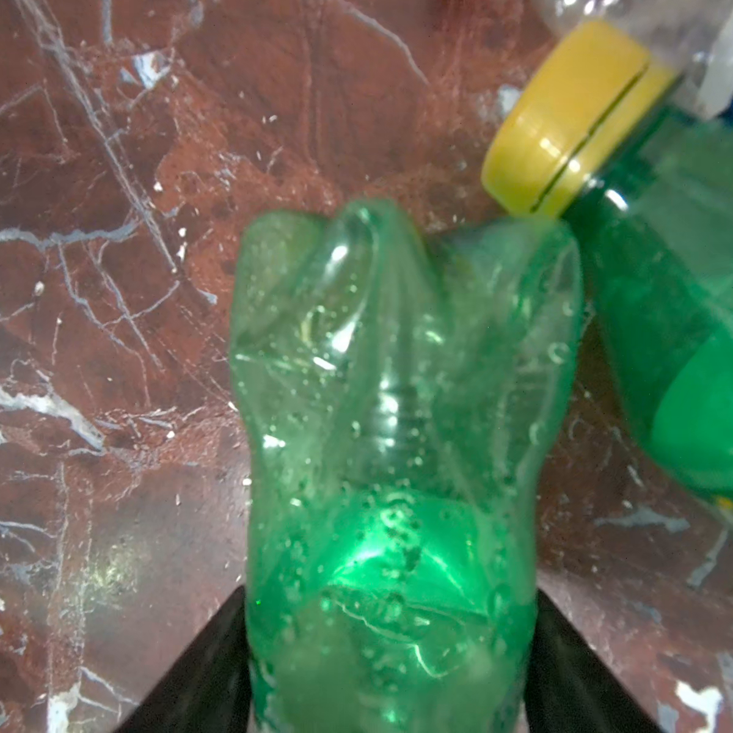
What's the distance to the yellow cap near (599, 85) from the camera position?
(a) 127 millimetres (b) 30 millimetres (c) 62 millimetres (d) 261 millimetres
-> c
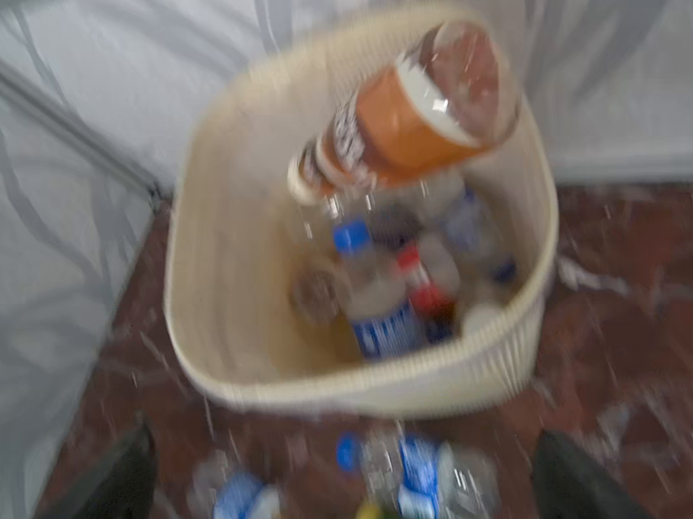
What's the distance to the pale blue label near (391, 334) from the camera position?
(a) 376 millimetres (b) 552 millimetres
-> a
